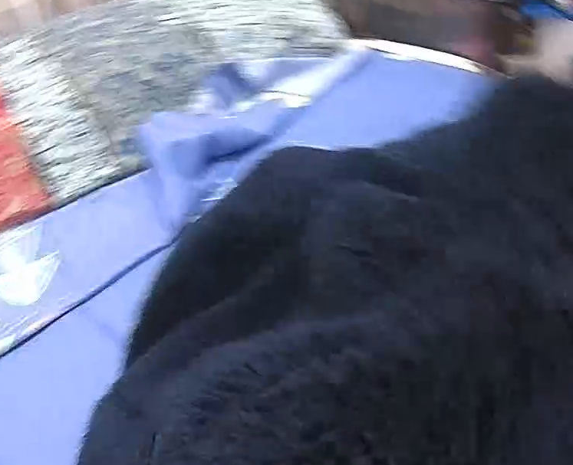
| lens-to-surface at (3, 168) distance (centimetres) | 48.5 |
| the surface at (419, 85) z distance from camera (centimetres) | 73.8 |
| blue patterned bedsheet in view | Yes. |
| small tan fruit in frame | No. |
